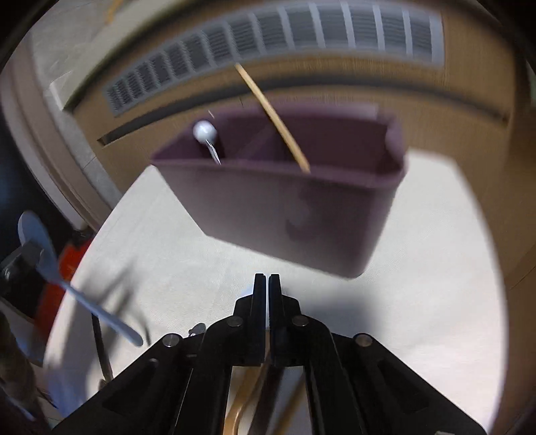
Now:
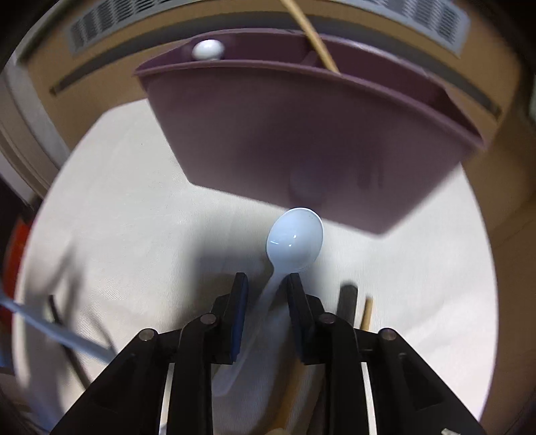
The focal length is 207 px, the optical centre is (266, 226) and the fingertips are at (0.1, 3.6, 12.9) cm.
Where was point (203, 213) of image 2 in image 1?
[209, 258]
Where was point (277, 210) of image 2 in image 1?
[264, 257]
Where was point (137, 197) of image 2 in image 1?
[167, 241]
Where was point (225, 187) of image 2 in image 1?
[226, 238]
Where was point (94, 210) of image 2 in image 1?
[135, 248]
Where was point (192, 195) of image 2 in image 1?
[204, 243]
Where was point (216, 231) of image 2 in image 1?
[217, 272]
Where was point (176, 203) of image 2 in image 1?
[193, 248]
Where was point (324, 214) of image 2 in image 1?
[300, 261]
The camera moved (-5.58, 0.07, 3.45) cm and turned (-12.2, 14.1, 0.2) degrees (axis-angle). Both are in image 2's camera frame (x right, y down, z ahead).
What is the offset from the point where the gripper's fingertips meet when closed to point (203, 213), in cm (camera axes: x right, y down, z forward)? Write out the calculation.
Same point in image 1: (209, 258)
Lens distortion: small
With the camera's turn undone = (209, 258) rotated by (12.2, -14.1, -0.2) degrees = (150, 215)
Parallax in x = 150 − 203 = -53 px
Pixels from centre = 150 − 266 = -116 px
Depth = (focal length × move right − pixels from centre × move ahead) / parallax = (207 × (-5.58) − (-116) × 3.45) / (-53) = (-1155.06 − (-400.2)) / (-53) = -754.86 / (-53) = 14.2 cm
Right of the camera = (x − centre x) × depth / focal length = (203 − 266) × 14.2 / 207 = -4.3 cm
Down from the camera = (y − centre y) × depth / focal length = (213 − 226) × 14.2 / 207 = -0.9 cm
Offset = (right, down, depth) − fingertips = (-4.3, -0.9, 14.2) − (0.1, 3.6, 12.9) = (-4.4, -4.5, 1.3) cm
Between the fingers? no
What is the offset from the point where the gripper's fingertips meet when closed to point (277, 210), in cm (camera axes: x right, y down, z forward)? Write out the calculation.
Same point in image 1: (264, 257)
Lens distortion: small
With the camera's turn undone = (264, 257) rotated by (12.2, -14.1, -0.2) degrees = (212, 213)
Parallax in x = 212 − 277 = -65 px
Pixels from centre = 212 − 266 = -54 px
Depth = (focal length × move right − pixels from centre × move ahead) / parallax = (207 × (-5.58) − (-54) × 3.45) / (-65) = (-1155.06 − (-186.3)) / (-65) = -968.76 / (-65) = 14.9 cm
Right of the camera = (x − centre x) × depth / focal length = (277 − 266) × 14.9 / 207 = 0.8 cm
Down from the camera = (y − centre y) × depth / focal length = (210 − 226) × 14.9 / 207 = -1.2 cm
Offset = (right, down, depth) − fingertips = (0.8, -1.2, 14.9) − (0.1, 3.6, 12.9) = (0.7, -4.8, 2.0) cm
Between the fingers? no
